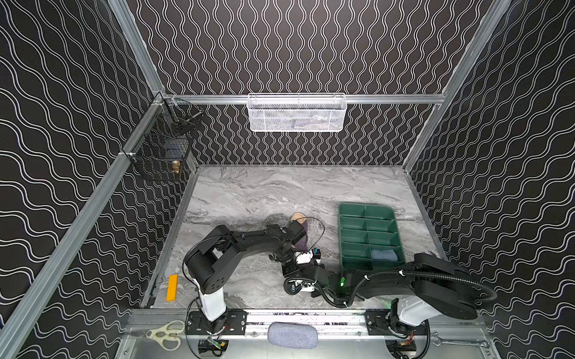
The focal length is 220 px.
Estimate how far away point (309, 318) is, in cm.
77.3
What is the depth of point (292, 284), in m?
0.73
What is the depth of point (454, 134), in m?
0.91
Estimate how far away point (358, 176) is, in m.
1.19
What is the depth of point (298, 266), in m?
0.78
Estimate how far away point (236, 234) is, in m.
0.54
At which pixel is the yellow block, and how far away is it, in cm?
(171, 291), 82.1 cm
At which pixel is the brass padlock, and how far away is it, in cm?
(176, 164), 83.4 cm
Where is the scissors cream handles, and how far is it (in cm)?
(167, 337), 72.1 cm
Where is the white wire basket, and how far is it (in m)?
(264, 111), 0.872 m
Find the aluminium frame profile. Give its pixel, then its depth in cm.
(156, 81), 87.7 cm
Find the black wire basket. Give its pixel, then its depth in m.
(161, 152), 0.948 m
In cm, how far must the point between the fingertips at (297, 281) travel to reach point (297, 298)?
5.9
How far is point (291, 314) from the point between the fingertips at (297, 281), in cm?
11.3
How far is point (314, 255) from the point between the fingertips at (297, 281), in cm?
14.4
